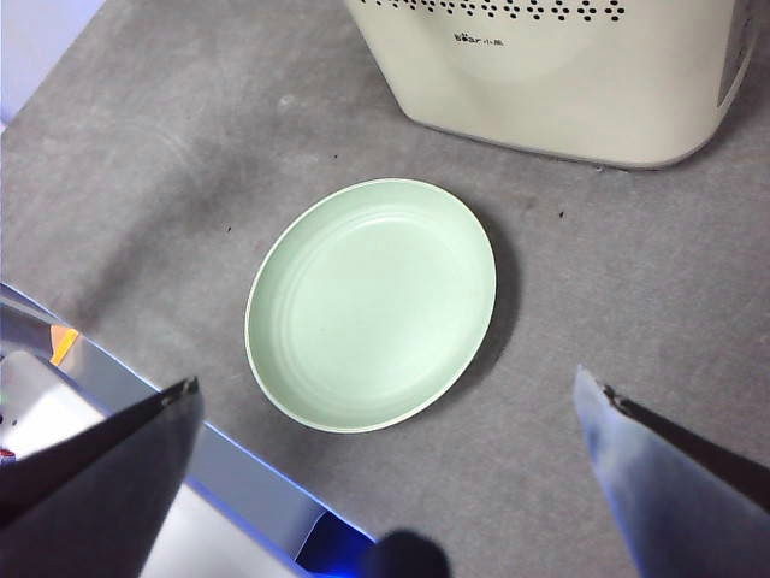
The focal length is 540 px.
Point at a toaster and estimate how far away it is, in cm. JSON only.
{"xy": [623, 83], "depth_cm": 30.4}
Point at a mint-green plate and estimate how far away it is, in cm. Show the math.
Position in the image: (373, 295)
Edge pixels: (273, 402), (467, 208)
Size in the image = sqrt((467 - 273)^2 + (402 - 208)^2) = 274 px
True size: about 19.6 cm
Depth = focal length * true size / size in the image = 540 * 19.6 / 274 = 38.6 cm
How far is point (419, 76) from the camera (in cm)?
39.0
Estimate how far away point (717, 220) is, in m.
0.349
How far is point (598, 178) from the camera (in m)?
0.391
